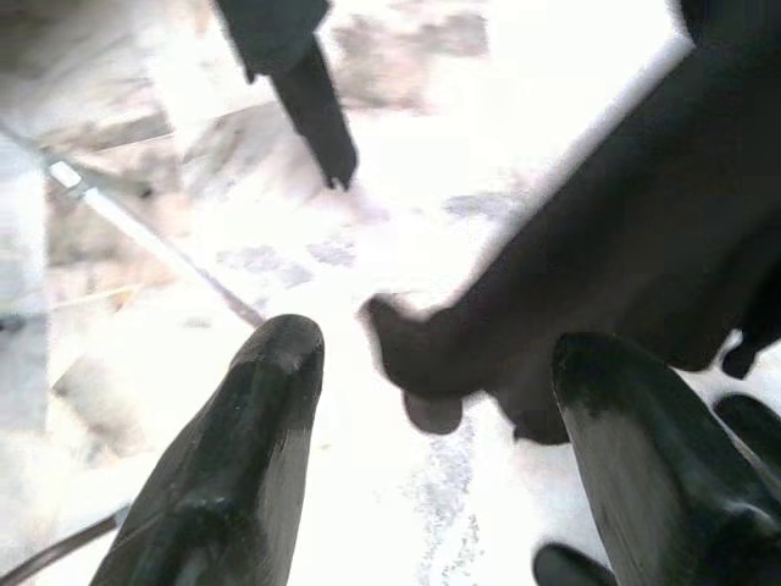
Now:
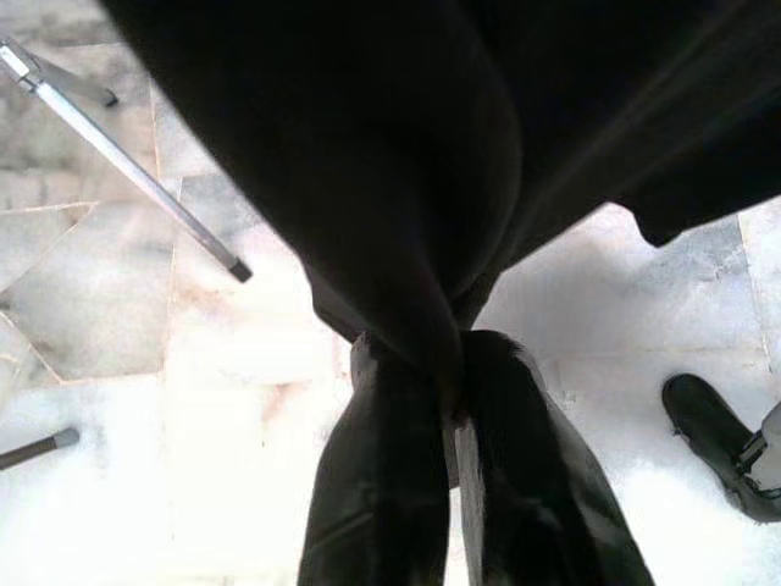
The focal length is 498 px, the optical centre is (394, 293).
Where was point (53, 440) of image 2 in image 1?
[113, 520]
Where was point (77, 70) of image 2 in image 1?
[115, 168]
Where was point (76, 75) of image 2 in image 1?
[114, 173]
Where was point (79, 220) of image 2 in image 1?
[125, 303]
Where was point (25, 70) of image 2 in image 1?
[74, 178]
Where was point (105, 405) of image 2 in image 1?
hidden
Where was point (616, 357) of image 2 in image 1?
hidden
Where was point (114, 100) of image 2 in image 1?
[148, 191]
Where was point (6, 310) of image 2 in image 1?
[63, 397]
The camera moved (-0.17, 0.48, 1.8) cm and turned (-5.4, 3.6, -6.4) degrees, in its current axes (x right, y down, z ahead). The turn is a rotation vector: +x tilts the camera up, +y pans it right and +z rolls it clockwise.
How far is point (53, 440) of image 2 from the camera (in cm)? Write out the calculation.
In image 1: (113, 520)
Lens distortion: small
Without the rotation = (113, 520) rotated by (5.4, -3.6, 6.4) degrees = (60, 439)
Shift in x = 60 - 53 = 7 px, too small to triangulate
Estimated depth ≈ 72.4 cm
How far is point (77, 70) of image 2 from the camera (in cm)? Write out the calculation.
In image 1: (115, 168)
Lens distortion: small
Without the rotation = (115, 168) rotated by (5.4, -3.6, 6.4) degrees = (82, 76)
Shift in y = 76 - 70 = 6 px, too small to triangulate
Estimated depth ≈ 95.8 cm
